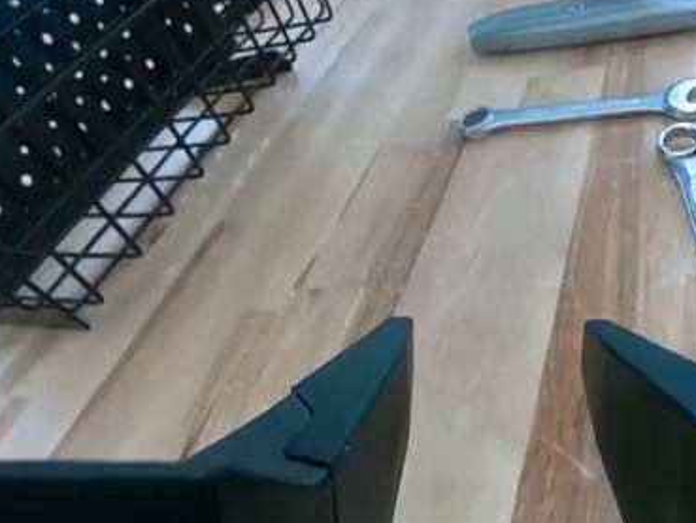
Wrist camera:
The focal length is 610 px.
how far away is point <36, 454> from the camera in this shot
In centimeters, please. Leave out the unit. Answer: 30.0
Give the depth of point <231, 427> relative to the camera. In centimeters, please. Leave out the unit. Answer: 25.2
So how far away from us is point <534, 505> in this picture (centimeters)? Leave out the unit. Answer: 17.0
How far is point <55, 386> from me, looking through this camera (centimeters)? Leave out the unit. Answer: 33.2
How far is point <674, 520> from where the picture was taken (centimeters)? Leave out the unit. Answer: 6.9
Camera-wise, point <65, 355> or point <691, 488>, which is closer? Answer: point <691, 488>
